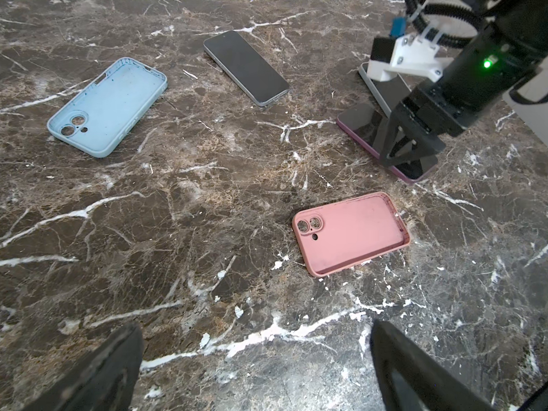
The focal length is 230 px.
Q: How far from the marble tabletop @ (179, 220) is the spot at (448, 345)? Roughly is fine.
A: 33 cm
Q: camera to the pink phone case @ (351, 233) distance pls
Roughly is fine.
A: 30 cm
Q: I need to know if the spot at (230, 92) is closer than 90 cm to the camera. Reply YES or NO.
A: YES
